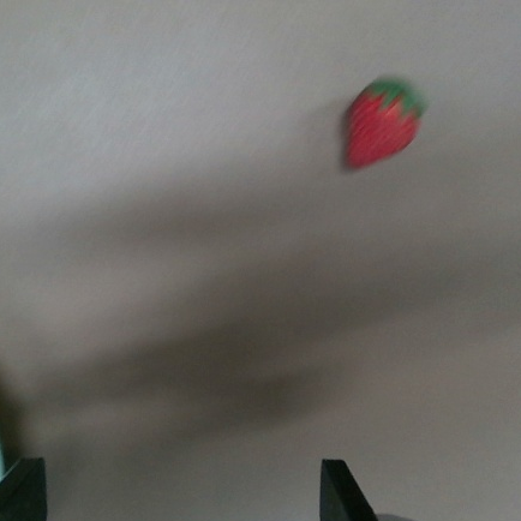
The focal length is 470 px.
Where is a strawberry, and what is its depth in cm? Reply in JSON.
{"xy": [384, 114], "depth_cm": 20.6}
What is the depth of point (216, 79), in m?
0.211
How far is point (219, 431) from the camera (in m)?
0.260
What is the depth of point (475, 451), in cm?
28.2
